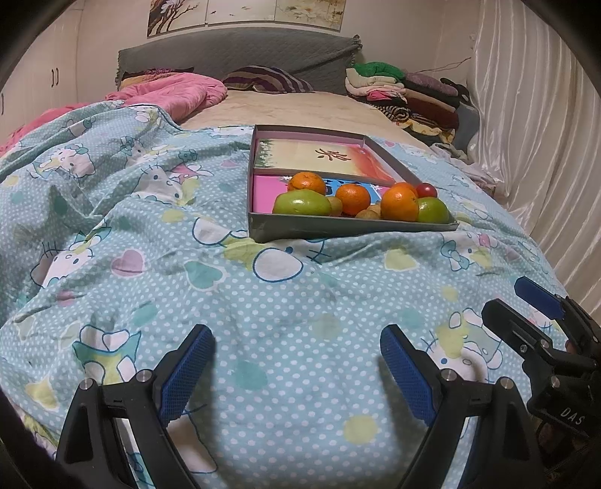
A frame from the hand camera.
1. I'd like to know which is nearer the camera: the spot at pixel 198,257 or the spot at pixel 490,307.
The spot at pixel 490,307.
2. how far away is the spot at pixel 355,132 from the camera in this shot
554 millimeters.
3. Depth difference? the spot at pixel 431,145 vs. the spot at pixel 211,154.
1041 millimeters.
